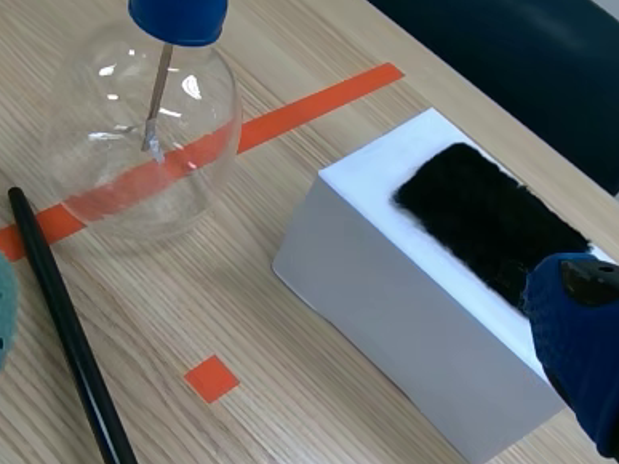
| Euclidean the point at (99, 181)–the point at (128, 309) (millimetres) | 63 |
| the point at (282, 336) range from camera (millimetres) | 327 |
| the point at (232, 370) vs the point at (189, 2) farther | point at (232, 370) |
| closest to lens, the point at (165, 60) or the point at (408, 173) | point at (165, 60) |
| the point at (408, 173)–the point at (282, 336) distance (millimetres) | 107 |
